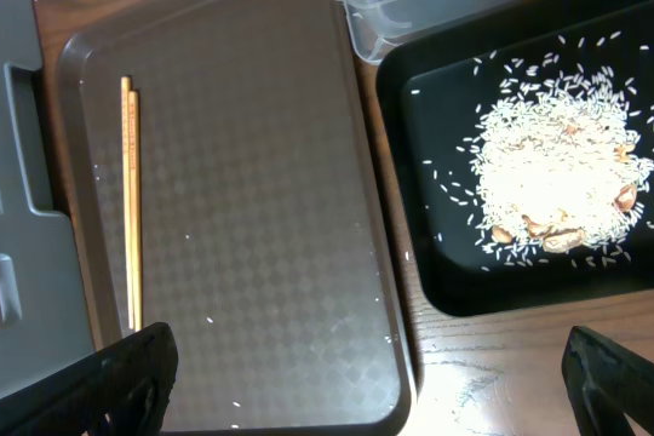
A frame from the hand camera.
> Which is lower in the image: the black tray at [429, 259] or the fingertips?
the fingertips
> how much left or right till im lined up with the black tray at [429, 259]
right: 4.7 cm
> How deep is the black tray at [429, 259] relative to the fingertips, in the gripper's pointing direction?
18.5 cm
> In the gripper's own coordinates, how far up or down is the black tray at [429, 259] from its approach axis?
down: 8.2 cm
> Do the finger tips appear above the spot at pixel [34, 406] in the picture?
yes
